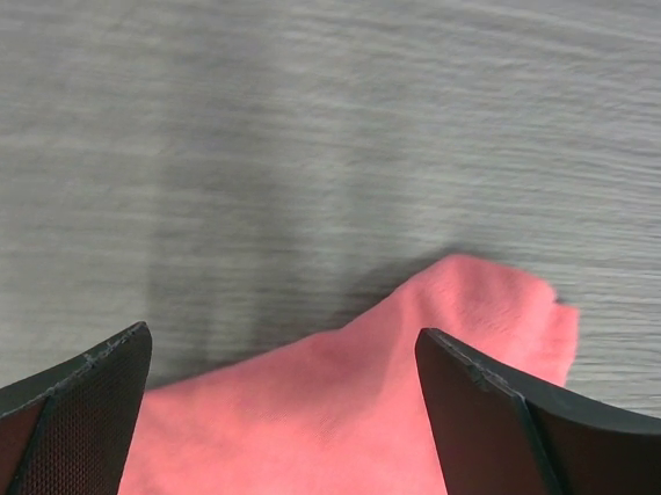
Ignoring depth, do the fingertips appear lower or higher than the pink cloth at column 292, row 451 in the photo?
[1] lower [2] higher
[2] higher
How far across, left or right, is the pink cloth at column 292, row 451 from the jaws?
right 0.1 cm
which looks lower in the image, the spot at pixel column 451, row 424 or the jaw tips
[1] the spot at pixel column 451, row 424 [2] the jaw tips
[1] the spot at pixel column 451, row 424
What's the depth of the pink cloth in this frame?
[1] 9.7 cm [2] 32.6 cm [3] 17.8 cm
[3] 17.8 cm
